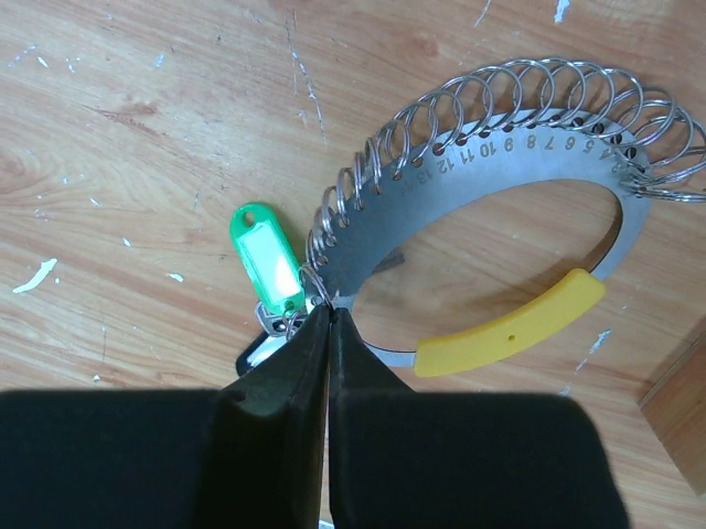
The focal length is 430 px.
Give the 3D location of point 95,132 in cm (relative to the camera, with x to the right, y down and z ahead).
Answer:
(-10.1, -5.1, 16.9)

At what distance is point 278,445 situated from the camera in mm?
47

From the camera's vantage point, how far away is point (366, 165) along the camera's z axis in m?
0.153

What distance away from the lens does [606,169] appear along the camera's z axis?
0.152 m

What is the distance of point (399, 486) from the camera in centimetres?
2.9

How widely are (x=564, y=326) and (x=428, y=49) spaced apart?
0.394ft

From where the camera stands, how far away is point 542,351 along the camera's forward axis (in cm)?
19.4

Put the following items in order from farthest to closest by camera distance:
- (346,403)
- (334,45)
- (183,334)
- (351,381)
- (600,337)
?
(183,334), (600,337), (334,45), (351,381), (346,403)

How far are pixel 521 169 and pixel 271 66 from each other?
0.314 feet

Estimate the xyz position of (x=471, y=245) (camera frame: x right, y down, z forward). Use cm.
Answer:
(5.0, -0.7, 17.5)

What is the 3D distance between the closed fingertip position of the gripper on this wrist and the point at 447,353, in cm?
6.3

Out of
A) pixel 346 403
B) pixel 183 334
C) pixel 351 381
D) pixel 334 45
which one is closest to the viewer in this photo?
pixel 346 403

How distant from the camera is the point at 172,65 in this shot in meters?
0.155

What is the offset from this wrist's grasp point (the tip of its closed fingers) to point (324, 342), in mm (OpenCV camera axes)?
(0, 1, -39)

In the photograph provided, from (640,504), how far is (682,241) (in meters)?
0.158

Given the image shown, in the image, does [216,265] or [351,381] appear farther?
[216,265]

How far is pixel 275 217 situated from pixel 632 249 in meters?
0.143

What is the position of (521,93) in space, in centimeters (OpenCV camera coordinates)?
(5.9, -5.8, 14.6)

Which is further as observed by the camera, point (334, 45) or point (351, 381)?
point (334, 45)

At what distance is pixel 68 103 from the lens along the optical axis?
0.165 metres

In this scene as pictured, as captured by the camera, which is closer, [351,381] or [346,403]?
[346,403]

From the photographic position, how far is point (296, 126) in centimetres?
16.1

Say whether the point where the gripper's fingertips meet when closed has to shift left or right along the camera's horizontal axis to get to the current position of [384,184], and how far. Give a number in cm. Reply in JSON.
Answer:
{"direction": "right", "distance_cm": 1.9}

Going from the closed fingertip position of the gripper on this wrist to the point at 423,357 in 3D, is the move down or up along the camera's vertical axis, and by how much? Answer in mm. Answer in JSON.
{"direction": "down", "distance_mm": 22}

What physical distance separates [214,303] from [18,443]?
0.173 meters

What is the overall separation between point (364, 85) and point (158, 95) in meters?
0.078

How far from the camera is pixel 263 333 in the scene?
0.204 m
